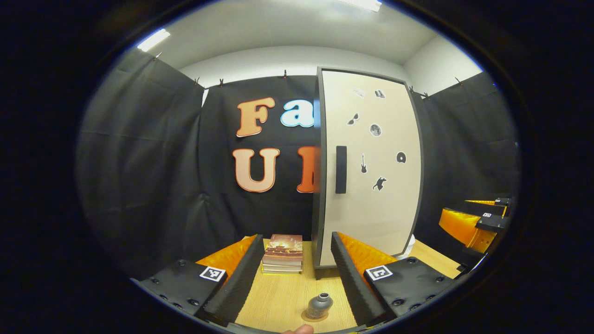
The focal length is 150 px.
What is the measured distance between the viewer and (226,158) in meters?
0.934

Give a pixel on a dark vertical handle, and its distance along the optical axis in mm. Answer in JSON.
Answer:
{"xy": [341, 169], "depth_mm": 423}

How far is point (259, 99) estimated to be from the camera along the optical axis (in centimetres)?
97.6

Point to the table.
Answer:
(278, 297)

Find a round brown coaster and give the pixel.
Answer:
[307, 319]

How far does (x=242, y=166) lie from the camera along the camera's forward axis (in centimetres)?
92.6

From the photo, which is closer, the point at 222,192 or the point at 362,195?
the point at 362,195

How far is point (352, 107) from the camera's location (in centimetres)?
42.4

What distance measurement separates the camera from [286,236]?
73.4cm

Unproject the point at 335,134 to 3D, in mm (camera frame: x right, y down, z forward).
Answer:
(121, -121, 431)

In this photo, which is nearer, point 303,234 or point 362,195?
point 362,195

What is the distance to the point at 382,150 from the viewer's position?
41.8 centimetres

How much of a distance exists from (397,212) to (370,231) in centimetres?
12.1

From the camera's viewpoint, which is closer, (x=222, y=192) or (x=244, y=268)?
(x=244, y=268)

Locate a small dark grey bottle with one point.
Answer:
[319, 304]

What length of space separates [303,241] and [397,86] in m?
1.060

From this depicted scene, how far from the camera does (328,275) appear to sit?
48.6 centimetres

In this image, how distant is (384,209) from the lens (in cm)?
41.7

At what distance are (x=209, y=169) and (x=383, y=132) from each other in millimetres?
994

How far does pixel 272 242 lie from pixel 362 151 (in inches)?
24.04

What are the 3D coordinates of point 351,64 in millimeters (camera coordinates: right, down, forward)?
(560, -1205, 1070)
